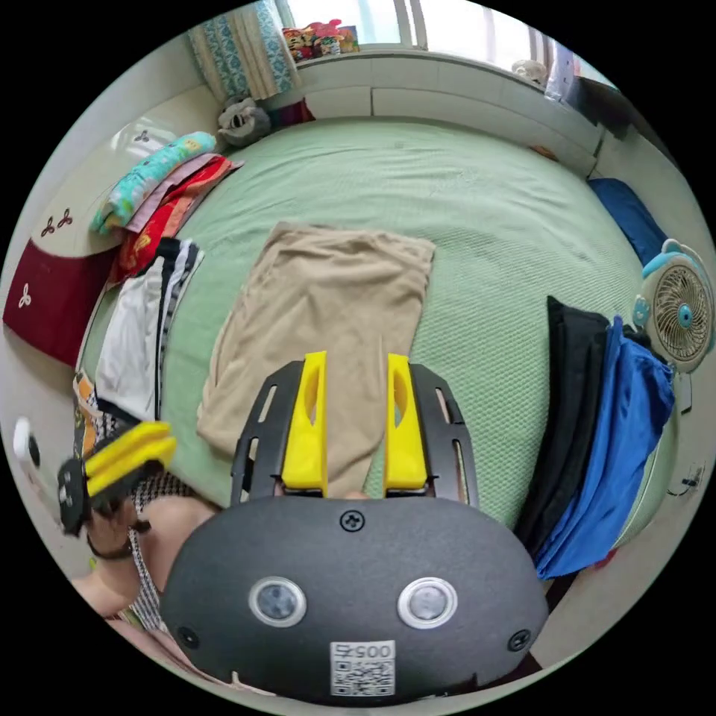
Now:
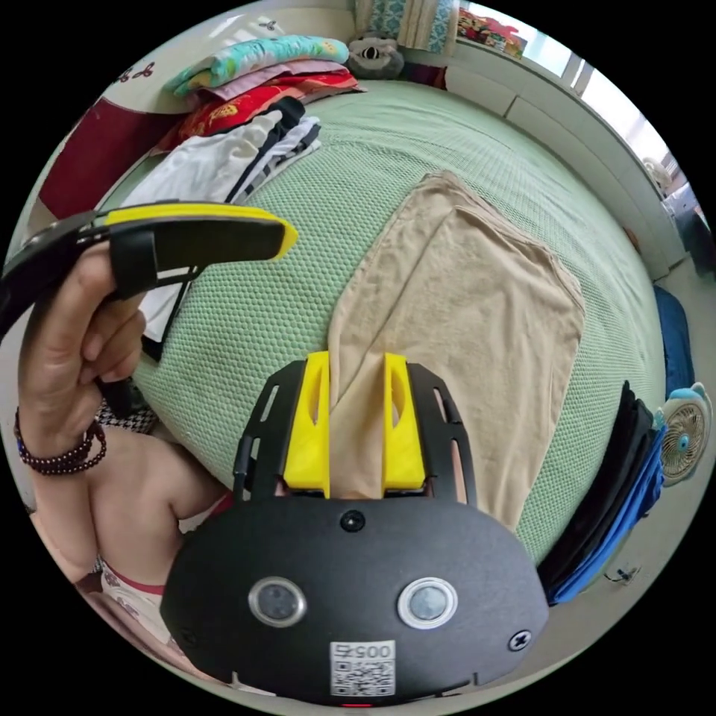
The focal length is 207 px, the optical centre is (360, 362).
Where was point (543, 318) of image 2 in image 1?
[373, 297]
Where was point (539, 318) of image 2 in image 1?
[368, 299]
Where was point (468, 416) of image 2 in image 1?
hidden
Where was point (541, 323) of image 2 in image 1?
[372, 302]
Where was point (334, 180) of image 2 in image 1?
[212, 283]
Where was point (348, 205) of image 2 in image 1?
[221, 298]
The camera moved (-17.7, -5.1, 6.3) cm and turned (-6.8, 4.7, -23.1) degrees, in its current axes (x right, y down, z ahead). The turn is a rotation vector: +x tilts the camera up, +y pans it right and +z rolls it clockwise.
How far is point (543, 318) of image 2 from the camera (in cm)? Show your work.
Same point in image 1: (373, 297)
Lens distortion: too large to triangulate
Depth by eye ≈ 18.2 cm
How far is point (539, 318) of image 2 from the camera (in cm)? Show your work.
Same point in image 1: (368, 299)
Lens distortion: too large to triangulate
Depth by eye ≈ 18.2 cm
